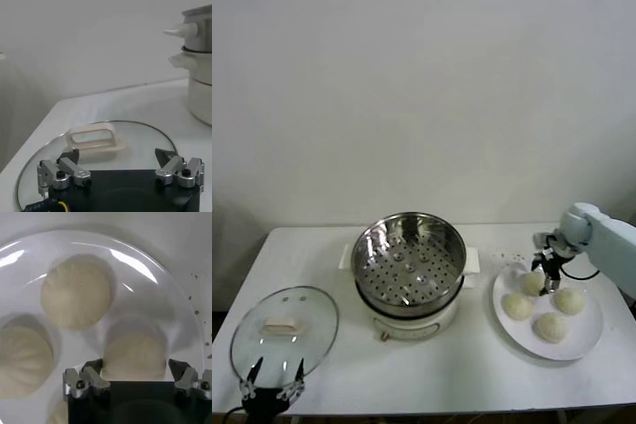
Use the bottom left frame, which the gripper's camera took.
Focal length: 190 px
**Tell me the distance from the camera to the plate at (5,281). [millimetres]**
232 mm

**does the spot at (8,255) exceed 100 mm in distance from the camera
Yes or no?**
yes

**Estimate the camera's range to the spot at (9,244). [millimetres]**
221 mm

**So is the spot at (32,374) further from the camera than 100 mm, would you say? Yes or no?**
yes

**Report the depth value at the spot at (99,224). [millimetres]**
243 mm

